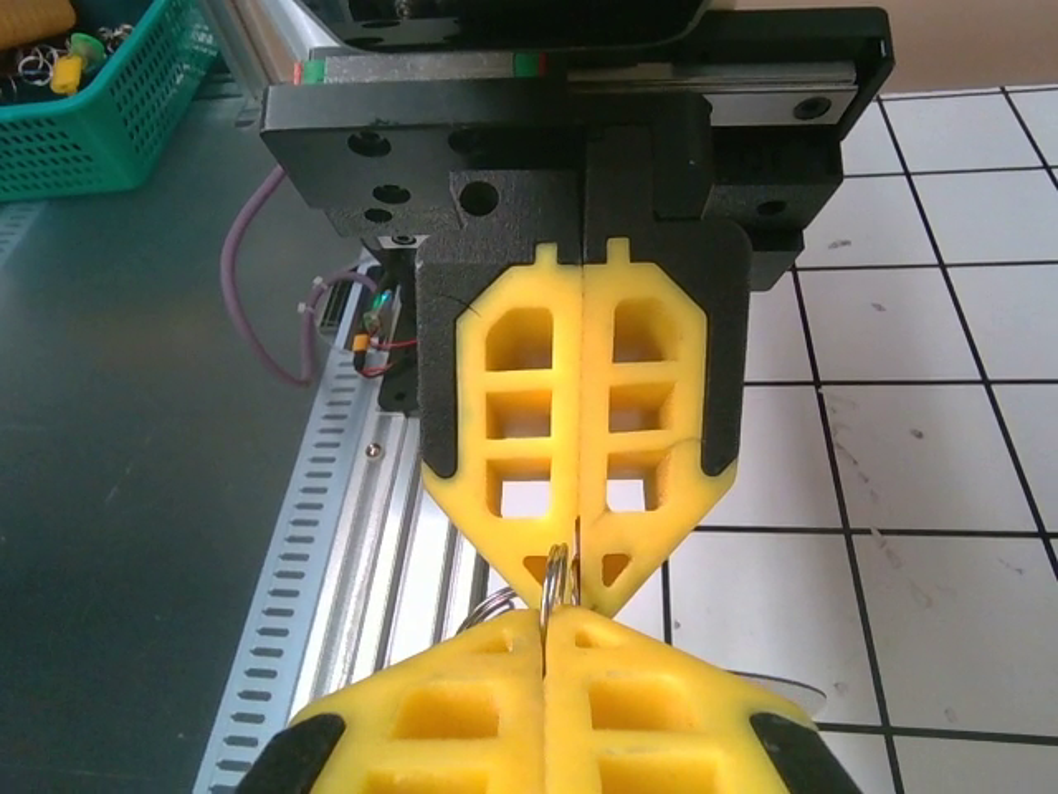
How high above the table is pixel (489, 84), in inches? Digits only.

11.7

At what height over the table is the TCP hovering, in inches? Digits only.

10.2

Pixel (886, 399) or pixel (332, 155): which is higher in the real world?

pixel (332, 155)

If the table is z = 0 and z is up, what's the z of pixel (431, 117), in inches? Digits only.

11.7

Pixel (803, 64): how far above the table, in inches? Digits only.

11.5

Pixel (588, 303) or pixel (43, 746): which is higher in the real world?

pixel (588, 303)

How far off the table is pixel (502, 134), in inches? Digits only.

11.5

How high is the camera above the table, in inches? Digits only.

14.0

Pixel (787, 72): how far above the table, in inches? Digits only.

11.5

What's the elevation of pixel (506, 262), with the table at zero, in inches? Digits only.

11.1

